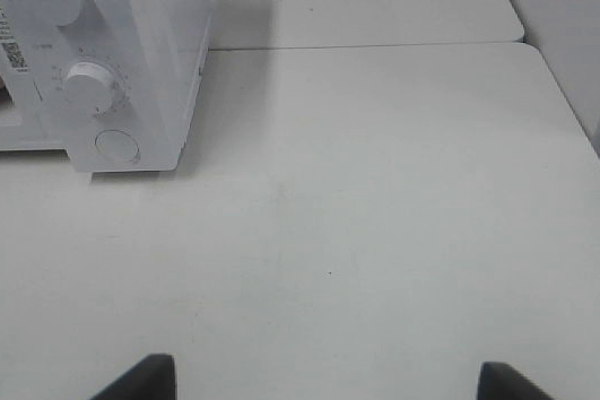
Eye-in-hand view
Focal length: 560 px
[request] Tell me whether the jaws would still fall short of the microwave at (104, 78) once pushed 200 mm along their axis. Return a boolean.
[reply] True
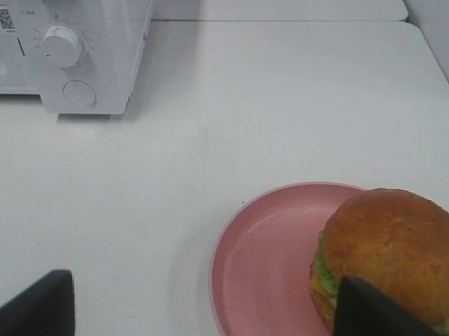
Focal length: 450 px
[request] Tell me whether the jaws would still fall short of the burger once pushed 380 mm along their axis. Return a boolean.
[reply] False
